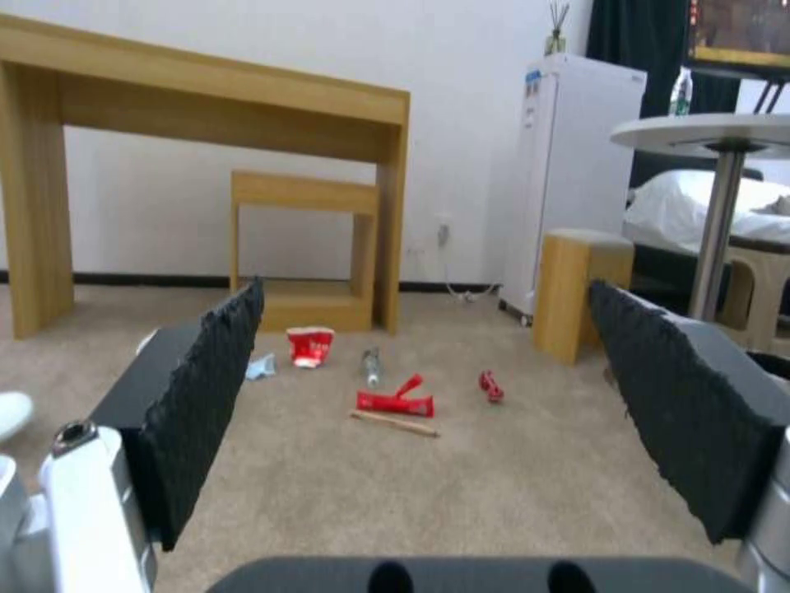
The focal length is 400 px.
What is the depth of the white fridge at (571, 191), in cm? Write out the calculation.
Actual size ~ 56.7 cm
Edges: (513, 182), (626, 200)
Apparent size = sqrt((626 - 513)**2 + (200 - 182)**2) = 114 px
Depth = focal length * actual size / apparent size = 400 * 56.7 / 114 = 198.9 cm
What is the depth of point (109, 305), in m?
1.669
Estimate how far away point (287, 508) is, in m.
0.787
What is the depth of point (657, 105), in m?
2.675
